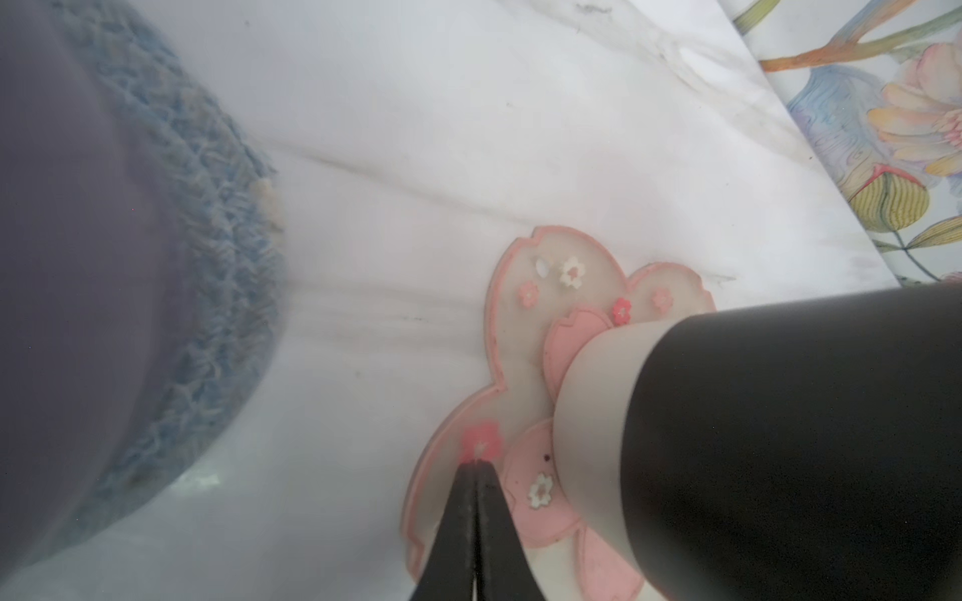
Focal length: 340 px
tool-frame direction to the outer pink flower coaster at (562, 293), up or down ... up
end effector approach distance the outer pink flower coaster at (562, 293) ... 4.4cm
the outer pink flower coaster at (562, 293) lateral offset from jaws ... right 3.0cm
